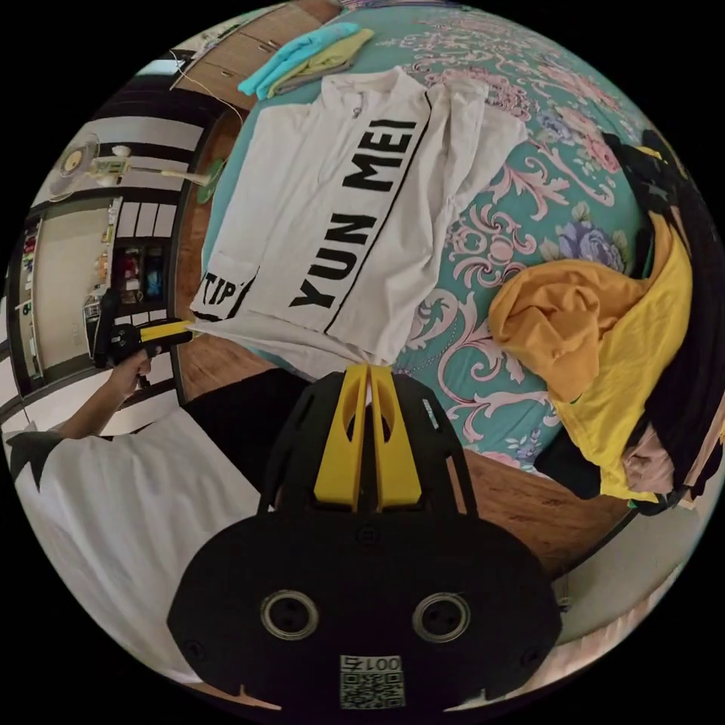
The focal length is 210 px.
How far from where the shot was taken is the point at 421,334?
0.308 meters

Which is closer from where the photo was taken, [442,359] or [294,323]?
[442,359]

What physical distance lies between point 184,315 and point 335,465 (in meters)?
2.800

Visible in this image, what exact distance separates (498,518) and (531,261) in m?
1.535

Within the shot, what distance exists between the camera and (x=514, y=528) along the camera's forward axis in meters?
0.983

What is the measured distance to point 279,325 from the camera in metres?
0.401

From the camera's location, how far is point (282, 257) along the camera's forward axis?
37.1cm

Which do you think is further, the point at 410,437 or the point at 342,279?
the point at 342,279

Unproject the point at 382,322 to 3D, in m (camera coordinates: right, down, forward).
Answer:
(0.028, -0.071, 0.318)

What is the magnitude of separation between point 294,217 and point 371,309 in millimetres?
254

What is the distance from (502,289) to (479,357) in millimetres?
102

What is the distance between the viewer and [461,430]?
1.027 feet

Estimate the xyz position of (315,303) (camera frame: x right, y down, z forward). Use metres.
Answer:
(-0.087, -0.116, 0.360)

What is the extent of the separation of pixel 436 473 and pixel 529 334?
236mm

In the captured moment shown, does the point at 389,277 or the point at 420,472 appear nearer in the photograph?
the point at 420,472

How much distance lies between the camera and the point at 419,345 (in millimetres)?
313

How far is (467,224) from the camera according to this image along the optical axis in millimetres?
245

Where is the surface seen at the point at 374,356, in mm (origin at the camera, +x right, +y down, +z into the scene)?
(17, -19, 332)

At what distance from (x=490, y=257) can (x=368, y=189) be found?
0.747 ft

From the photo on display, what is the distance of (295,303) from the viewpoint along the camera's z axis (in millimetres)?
376

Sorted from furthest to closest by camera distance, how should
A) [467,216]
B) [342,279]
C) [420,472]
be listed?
[342,279]
[467,216]
[420,472]

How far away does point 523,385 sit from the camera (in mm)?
260

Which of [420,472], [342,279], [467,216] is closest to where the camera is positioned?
[420,472]
